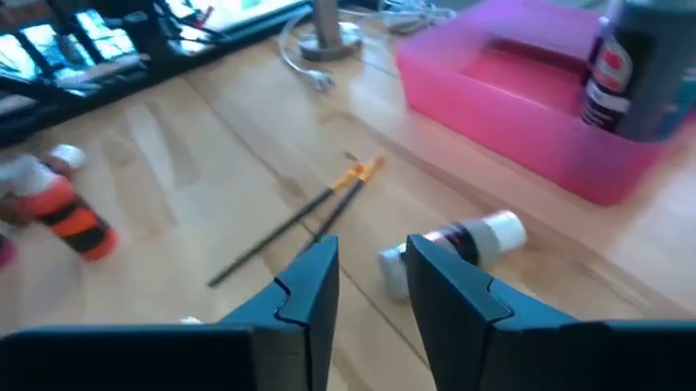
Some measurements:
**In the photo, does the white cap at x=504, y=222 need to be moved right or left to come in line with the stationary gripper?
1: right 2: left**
2

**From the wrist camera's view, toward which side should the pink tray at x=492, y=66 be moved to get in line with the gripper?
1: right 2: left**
2

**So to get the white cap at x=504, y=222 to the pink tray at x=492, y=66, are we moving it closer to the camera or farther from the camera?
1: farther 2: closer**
1

